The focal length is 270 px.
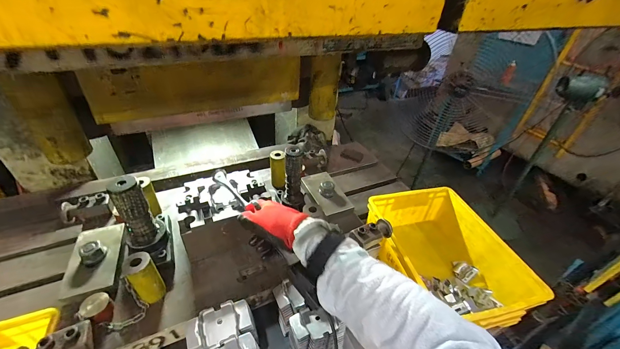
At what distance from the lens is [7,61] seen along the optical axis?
21.4cm

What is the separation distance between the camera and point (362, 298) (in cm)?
30.1

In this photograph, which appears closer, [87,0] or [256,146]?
[87,0]

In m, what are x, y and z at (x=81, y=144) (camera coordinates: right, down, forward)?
(-0.242, -0.032, 0.281)

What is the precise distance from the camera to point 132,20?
11.7cm

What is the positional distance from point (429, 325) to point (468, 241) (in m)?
0.55

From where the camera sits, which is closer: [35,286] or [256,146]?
[35,286]

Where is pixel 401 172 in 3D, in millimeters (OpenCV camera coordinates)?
(824, -18, 2397)

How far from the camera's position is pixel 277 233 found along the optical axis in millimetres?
366

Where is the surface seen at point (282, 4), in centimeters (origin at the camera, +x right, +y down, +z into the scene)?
(-1.4, -8.9, 13.9)

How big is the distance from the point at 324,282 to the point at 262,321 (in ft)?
1.05

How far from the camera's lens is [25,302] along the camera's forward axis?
0.60 metres

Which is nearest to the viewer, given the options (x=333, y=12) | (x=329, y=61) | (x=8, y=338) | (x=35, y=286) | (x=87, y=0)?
(x=87, y=0)

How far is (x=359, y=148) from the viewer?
1.16m

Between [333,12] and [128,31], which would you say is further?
[333,12]

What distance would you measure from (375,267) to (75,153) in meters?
0.35

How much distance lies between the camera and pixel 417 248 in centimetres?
75.1

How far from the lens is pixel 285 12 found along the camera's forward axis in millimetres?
141

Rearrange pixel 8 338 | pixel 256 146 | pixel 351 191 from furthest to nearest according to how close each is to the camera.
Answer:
pixel 256 146, pixel 351 191, pixel 8 338

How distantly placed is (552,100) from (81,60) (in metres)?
2.68

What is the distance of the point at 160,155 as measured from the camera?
46.23 inches

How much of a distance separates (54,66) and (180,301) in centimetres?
39.5

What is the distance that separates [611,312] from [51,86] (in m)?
1.34
